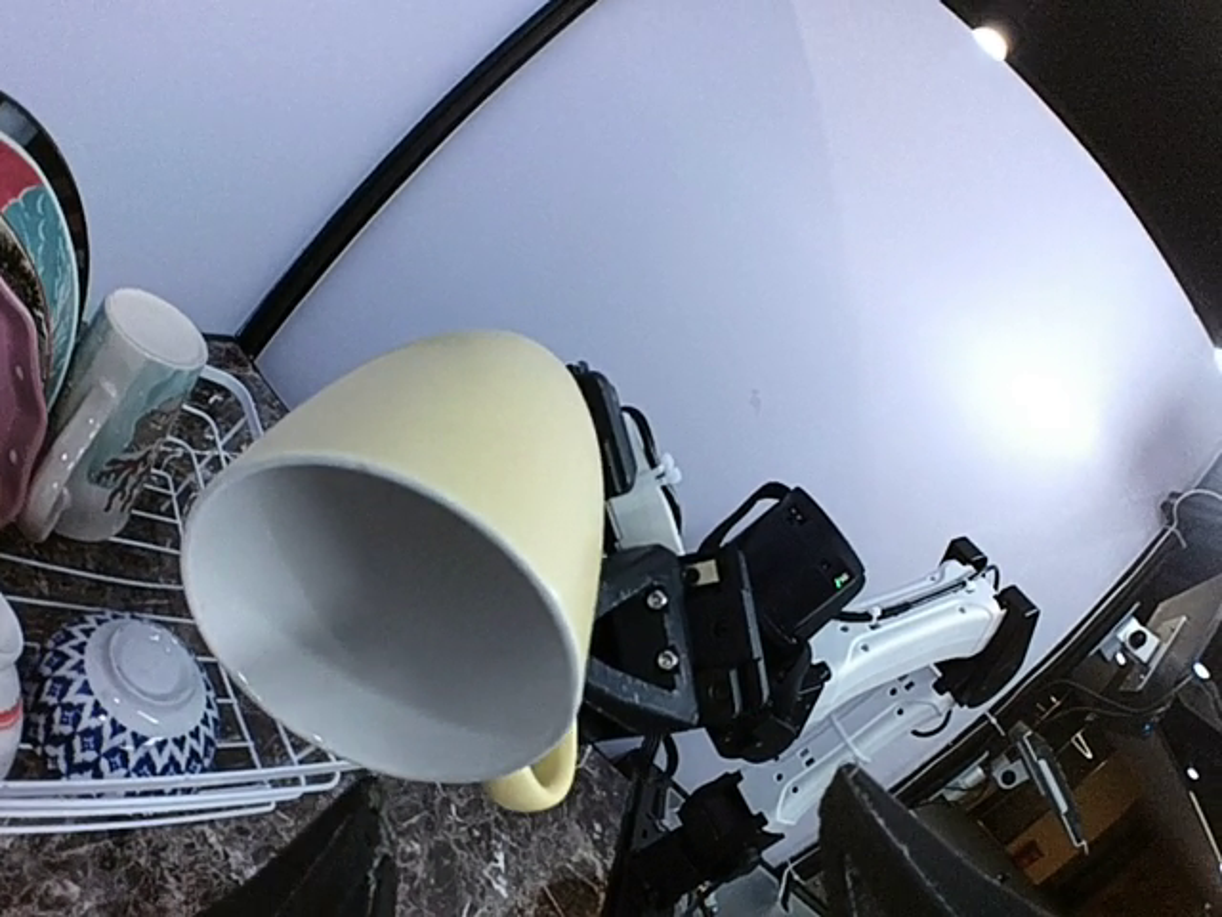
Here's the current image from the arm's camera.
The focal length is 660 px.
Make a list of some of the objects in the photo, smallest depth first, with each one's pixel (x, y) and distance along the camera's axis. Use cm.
blue and white bowl: [109, 696], 23.0 cm
white patterned mug: [134, 365], 28.8 cm
white dish rack: [258, 767], 34.6 cm

